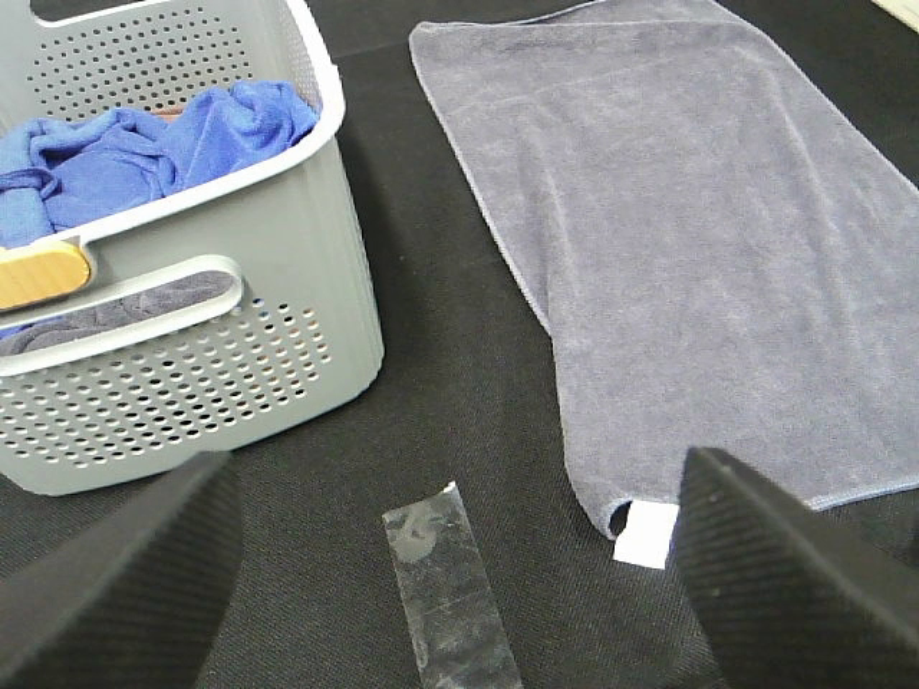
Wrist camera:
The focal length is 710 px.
Prompt: How far is the small white tag at (642,544) from the tool's pointing line, up or down, in the wrist camera image? [inches] Roughly is fine. Use a full sentence.
Response: On the wrist cam picture, the small white tag at (642,544) is away from where the fingers aim, vertically, by 7 in down.

Prompt: Are your fingers closer to the towel at (707,237) or the grey perforated basket at (109,408)? Use a full sentence.
Response: Between the towel at (707,237) and the grey perforated basket at (109,408), the closer to the fingers is the grey perforated basket.

Prompt: How far ahead of the fingertips is the small white tag at (642,544), measured along the gripper's pointing direction? [inches] Roughly is fine. Use a full sentence.
Response: Along the tool axis, the small white tag at (642,544) sits beyond the tool tip by 8 in.

Prompt: is the small white tag at (642,544) more right than the gripper fingers
(yes/no)
Response: yes

